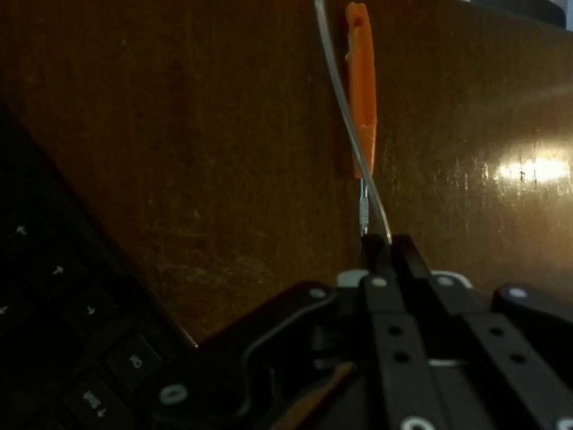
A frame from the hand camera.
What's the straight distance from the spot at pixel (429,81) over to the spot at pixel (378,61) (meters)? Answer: 0.049 meters
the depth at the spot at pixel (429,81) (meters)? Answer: 0.306 meters
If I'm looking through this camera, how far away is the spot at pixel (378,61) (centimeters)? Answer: 28.1 centimeters
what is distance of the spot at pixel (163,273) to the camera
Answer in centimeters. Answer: 20.8 centimeters
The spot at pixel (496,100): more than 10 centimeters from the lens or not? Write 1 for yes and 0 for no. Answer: 1
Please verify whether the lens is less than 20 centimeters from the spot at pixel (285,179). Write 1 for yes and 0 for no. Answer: 0
